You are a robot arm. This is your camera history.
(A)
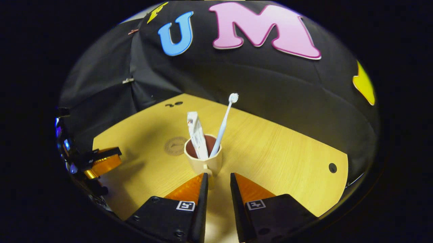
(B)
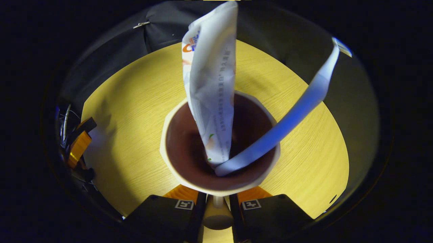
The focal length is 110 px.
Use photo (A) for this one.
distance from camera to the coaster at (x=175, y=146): 34.1 cm
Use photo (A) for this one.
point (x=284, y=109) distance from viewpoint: 33.8 cm
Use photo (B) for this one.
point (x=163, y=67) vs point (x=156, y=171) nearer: Point (x=156, y=171)
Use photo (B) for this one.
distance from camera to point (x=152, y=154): 15.7 cm
